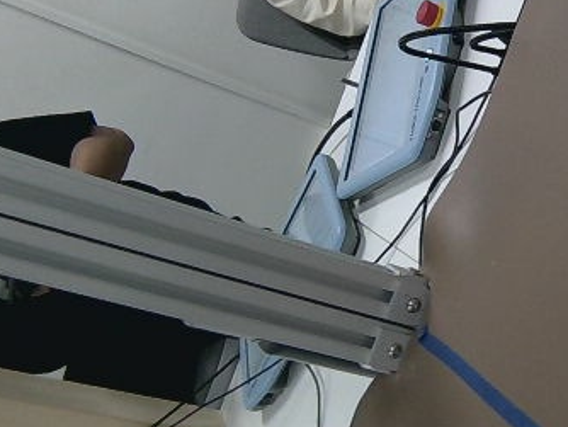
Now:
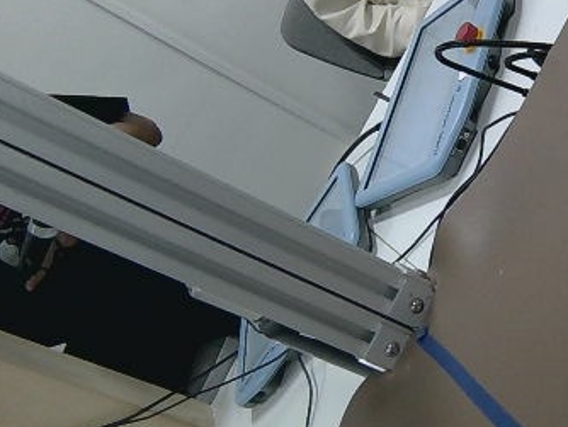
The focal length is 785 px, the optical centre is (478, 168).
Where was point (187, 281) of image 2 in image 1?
[182, 315]
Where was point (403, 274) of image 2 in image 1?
[397, 276]
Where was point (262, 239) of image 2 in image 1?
[249, 262]
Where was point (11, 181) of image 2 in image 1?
out of view
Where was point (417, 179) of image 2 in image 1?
[397, 165]
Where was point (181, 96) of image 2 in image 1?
[145, 100]
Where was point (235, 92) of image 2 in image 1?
[200, 90]
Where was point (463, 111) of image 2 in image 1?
[434, 92]
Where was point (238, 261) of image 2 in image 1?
[228, 287]
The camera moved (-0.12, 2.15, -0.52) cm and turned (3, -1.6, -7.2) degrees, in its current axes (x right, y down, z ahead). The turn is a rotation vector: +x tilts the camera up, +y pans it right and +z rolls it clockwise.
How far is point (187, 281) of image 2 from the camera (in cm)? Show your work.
Same point in image 1: (182, 315)
Lens distortion: small
Without the rotation = (182, 315) rotated by (-3, 1.6, 7.2) degrees = (185, 319)
Disparity in y = 319 - 281 = 38 px
Pixels from centre = 319 - 168 = 151 px
Depth = (focal length × move down - pixels from centre × move ahead) / disparity = (785 × 2.15 - 151 × (-0.52)) / 38 = (1687.75 - (-78.52)) / 38 = 1766.27 / 38 = 46.5 cm
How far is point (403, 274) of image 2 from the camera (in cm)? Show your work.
Same point in image 1: (397, 276)
Lens distortion: small
Without the rotation = (397, 276) rotated by (-3, 1.6, 7.2) degrees = (403, 308)
Disparity in y = 308 - 274 = 34 px
Pixels from centre = 308 - 168 = 140 px
Depth = (focal length × move down - pixels from centre × move ahead) / disparity = (785 × 2.15 - 140 × (-0.52)) / 34 = (1687.75 - (-72.8)) / 34 = 1760.55 / 34 = 51.8 cm
